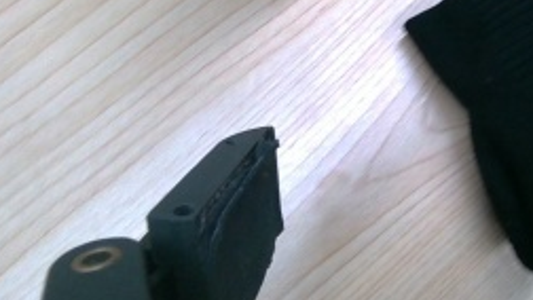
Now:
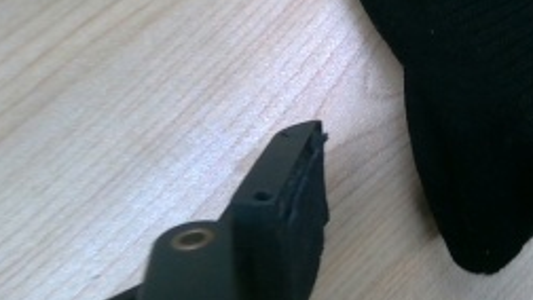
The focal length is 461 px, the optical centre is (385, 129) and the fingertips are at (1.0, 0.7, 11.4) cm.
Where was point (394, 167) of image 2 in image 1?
[450, 188]
